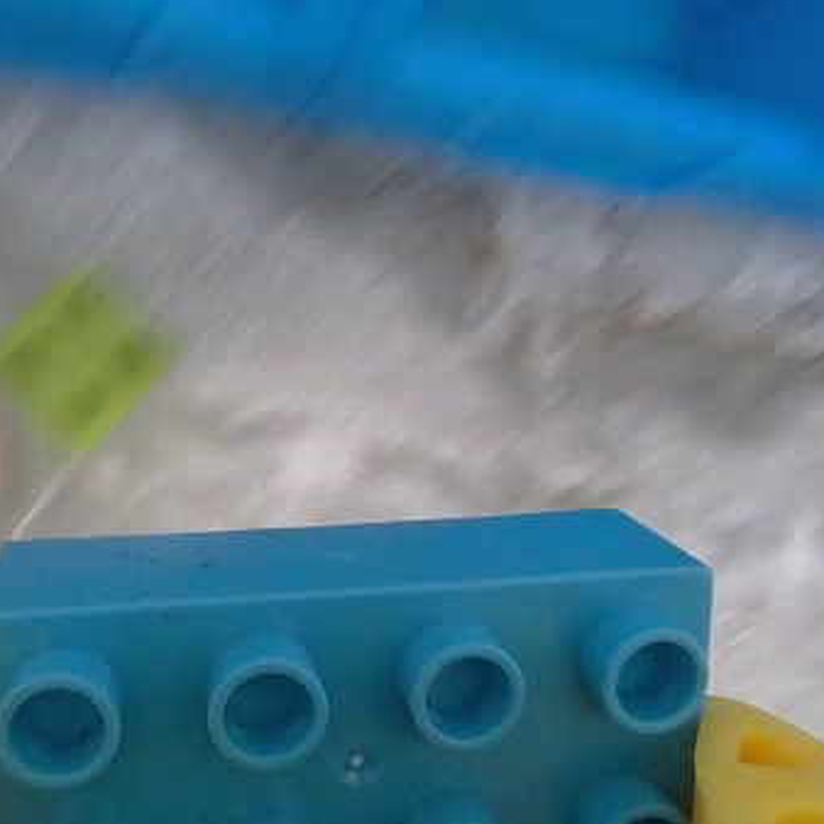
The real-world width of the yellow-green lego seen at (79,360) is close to 3.3cm.
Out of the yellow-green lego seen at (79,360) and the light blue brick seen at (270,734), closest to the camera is the light blue brick.
